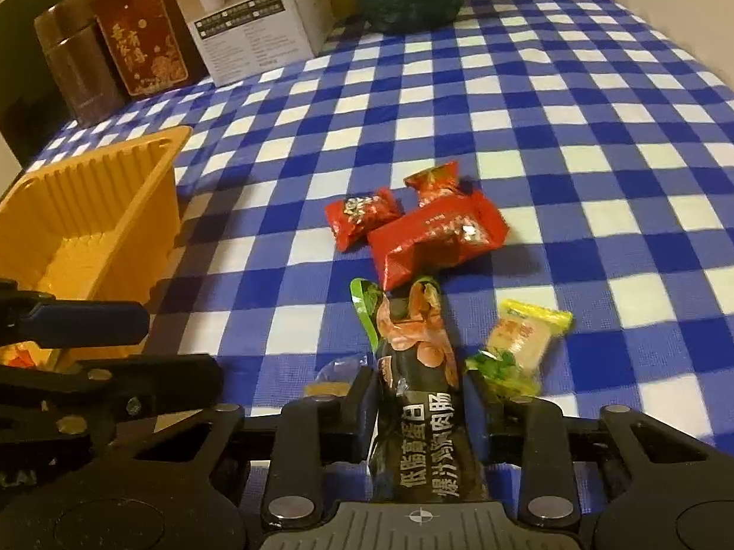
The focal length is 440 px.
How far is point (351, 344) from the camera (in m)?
0.20
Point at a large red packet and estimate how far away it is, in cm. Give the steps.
Position in the image: (452, 229)
Edge pixels: (375, 262), (498, 210)
Apparent size = sqrt((498 - 375)^2 + (262 - 210)^2) = 134 px
Real size: about 6.2 cm
Depth = focal length * real size / apparent size = 440 * 6.2 / 134 = 20.4 cm
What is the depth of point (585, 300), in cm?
19.5
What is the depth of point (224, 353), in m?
0.20
